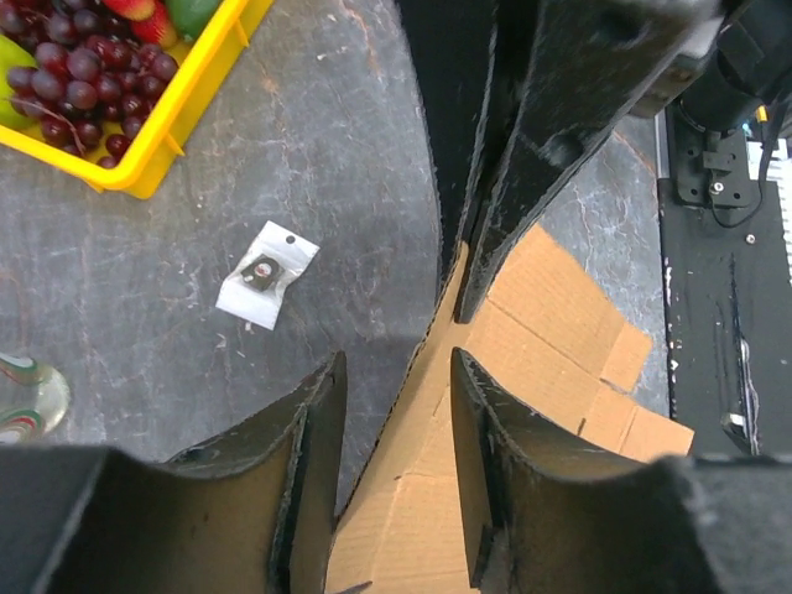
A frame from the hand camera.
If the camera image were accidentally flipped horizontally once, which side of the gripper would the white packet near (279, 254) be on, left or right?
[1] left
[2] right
[2] right
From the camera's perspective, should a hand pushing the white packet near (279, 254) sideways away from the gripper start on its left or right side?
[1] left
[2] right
[2] right
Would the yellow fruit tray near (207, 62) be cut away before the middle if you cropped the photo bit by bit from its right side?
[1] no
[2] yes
[1] no
